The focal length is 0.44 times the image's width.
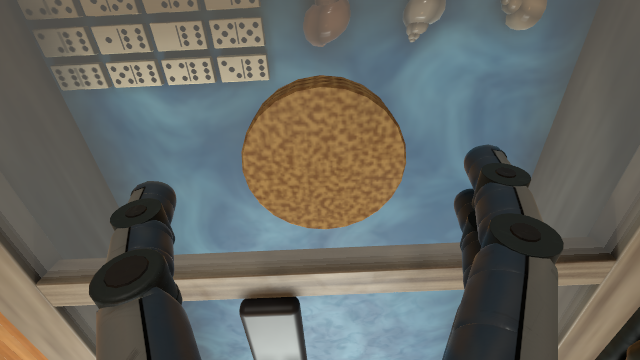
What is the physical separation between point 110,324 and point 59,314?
288 mm

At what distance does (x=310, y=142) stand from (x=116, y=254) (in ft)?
0.336

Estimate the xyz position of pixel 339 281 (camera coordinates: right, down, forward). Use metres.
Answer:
(0.016, 0.083, 0.244)

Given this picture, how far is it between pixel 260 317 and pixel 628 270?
0.304 m

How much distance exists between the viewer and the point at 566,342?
29.8 cm

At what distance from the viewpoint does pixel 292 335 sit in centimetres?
26.3

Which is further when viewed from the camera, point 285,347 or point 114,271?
point 285,347

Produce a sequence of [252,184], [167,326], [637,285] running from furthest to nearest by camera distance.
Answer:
[637,285], [252,184], [167,326]

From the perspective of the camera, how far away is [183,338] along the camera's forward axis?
63 mm

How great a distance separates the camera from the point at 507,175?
89 millimetres

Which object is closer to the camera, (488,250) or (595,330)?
(488,250)

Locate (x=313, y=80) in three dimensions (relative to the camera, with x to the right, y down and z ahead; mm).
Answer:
(-3, -52, 154)

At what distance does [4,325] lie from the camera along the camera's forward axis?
101.7cm

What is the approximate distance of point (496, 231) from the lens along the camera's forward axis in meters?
0.069

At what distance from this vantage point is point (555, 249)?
0.210ft

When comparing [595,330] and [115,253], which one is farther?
[595,330]

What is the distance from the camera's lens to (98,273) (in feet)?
0.245

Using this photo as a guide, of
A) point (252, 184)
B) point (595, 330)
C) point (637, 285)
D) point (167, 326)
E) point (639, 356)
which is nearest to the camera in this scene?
point (167, 326)

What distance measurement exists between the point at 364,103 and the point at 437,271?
0.528 ft

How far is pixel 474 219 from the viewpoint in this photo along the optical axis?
0.103m

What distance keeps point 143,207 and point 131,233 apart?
0.013 metres

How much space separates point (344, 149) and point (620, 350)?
2.810ft

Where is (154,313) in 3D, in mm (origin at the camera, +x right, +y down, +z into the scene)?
(-36, 29, 65)
